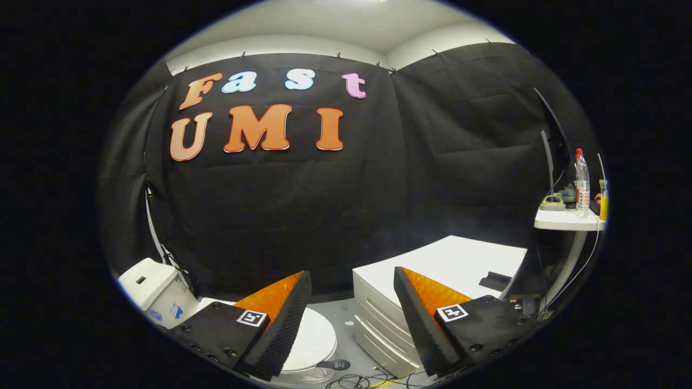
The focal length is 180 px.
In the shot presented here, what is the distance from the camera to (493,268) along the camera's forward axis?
1.214ft

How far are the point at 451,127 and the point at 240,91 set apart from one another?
4.744 ft

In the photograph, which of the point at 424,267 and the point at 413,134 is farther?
the point at 413,134

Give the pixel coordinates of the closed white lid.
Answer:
[317,337]

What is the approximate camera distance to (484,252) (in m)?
0.491

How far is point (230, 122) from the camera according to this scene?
781 mm

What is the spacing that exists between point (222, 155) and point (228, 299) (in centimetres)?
120.1

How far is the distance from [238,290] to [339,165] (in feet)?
4.158

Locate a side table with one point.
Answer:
[564,219]

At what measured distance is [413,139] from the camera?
47.32 inches

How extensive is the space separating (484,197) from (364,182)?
0.797m

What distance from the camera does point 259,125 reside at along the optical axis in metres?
0.870

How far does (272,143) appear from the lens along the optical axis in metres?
0.923

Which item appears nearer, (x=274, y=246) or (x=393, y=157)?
(x=274, y=246)

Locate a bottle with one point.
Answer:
[581,184]

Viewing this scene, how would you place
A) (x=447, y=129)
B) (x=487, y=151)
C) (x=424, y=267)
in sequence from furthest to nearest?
(x=447, y=129)
(x=487, y=151)
(x=424, y=267)

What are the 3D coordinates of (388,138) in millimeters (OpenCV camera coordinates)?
(280, -544, 1222)

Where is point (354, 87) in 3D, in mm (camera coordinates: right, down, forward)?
(28, -1024, 1116)

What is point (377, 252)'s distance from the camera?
128.6 cm

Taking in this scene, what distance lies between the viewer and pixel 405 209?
4.329 feet

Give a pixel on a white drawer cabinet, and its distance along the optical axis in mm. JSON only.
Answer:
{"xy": [389, 303], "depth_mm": 341}
